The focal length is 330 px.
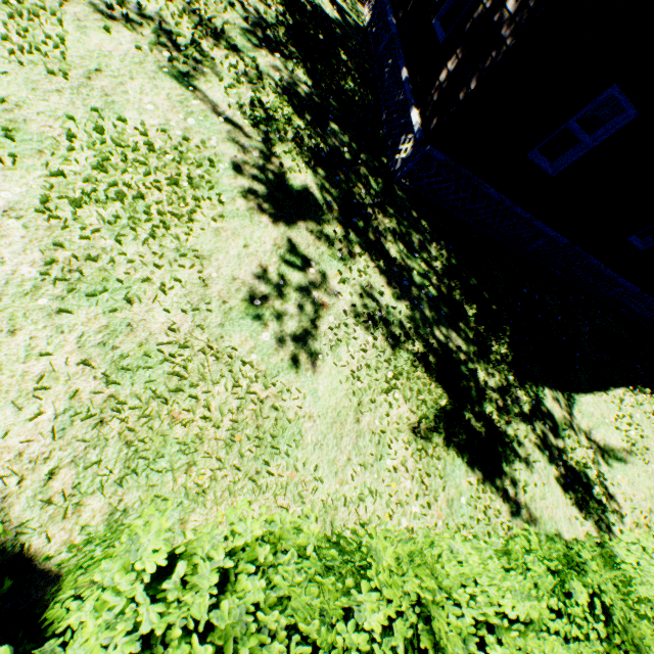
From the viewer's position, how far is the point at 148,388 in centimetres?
316

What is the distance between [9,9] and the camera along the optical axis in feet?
13.3

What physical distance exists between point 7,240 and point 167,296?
4.63 feet

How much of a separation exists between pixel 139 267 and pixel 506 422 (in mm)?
6280

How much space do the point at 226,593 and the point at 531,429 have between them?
6609mm

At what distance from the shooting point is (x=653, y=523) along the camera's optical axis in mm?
6723

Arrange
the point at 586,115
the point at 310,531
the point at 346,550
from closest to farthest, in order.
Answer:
1. the point at 310,531
2. the point at 346,550
3. the point at 586,115

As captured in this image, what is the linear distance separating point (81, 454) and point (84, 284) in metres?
1.60

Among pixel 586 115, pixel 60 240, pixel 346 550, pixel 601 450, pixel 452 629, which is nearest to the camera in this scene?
pixel 452 629

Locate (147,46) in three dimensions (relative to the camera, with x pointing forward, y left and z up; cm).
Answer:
(506, 278, 434)

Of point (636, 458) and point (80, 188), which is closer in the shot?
point (80, 188)

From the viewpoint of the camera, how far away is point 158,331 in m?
3.42

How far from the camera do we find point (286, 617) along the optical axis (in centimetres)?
160

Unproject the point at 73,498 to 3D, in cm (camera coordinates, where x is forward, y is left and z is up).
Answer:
(257, 199, -134)

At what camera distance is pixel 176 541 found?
9.16 feet

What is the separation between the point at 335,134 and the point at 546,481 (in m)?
7.96

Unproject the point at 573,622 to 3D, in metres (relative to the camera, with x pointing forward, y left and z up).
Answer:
(2.58, -1.95, -2.34)

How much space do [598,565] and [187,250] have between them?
5.31 meters

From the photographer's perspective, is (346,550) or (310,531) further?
(346,550)

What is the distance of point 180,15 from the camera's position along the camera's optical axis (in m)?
5.75

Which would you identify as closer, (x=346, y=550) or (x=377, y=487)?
(x=346, y=550)

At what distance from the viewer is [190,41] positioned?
5.64 m

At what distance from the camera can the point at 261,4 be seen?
7.61 meters
